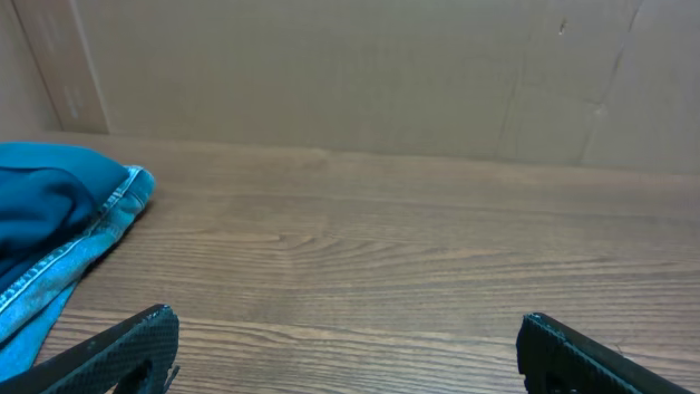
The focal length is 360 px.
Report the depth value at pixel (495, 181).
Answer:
551 millimeters
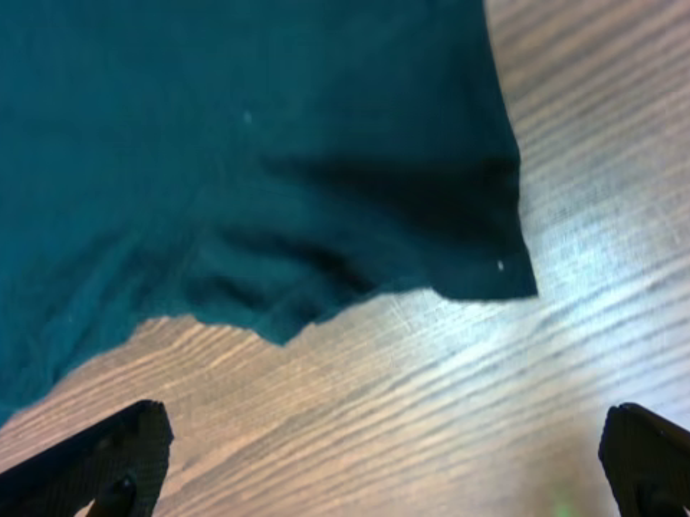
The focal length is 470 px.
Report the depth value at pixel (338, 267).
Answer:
203 millimeters
